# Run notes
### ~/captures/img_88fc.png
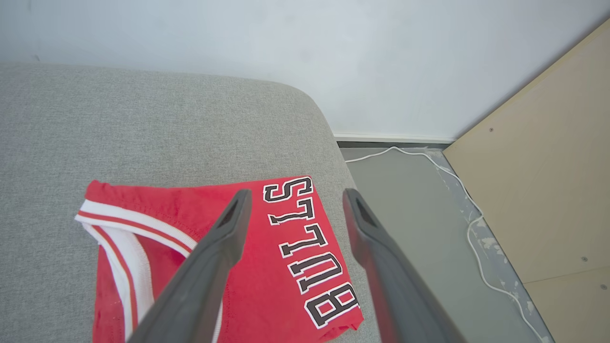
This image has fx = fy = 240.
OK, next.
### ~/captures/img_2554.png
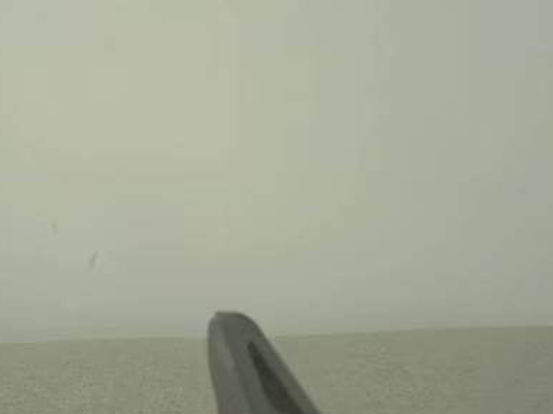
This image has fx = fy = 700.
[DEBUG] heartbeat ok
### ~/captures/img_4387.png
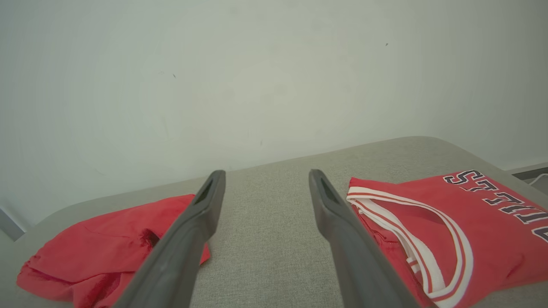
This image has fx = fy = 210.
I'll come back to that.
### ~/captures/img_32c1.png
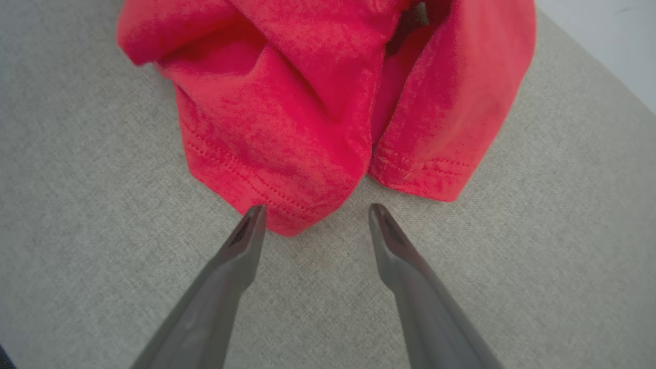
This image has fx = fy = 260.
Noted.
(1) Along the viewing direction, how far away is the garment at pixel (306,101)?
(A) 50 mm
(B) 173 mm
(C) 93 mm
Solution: C
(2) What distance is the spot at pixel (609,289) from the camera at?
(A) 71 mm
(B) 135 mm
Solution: B
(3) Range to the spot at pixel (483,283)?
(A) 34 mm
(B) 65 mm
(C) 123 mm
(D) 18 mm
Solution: C
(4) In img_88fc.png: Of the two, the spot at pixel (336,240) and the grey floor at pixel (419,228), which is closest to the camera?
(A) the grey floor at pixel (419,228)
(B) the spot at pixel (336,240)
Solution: B
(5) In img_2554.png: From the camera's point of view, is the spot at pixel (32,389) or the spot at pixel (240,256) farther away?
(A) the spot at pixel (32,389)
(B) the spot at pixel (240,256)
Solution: B
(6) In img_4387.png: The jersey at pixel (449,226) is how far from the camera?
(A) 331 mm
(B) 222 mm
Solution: B
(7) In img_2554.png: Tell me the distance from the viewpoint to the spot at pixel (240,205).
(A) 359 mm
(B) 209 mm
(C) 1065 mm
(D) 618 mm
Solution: D
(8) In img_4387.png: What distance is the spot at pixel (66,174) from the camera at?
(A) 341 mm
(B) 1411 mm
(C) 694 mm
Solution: C
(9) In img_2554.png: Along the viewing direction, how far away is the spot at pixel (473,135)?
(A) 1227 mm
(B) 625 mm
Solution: B
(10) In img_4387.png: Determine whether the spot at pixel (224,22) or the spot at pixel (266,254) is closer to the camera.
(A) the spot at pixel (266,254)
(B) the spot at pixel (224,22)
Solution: A
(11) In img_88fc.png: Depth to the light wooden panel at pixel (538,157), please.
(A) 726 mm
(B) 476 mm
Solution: A
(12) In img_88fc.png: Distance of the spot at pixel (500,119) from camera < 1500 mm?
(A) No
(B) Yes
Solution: B
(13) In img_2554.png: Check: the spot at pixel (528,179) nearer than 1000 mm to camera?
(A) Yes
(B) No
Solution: A
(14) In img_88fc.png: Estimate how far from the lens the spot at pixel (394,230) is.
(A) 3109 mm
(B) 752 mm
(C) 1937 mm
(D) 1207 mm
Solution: B
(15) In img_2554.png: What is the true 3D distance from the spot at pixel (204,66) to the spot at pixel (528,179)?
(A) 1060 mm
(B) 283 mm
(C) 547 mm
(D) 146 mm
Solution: B
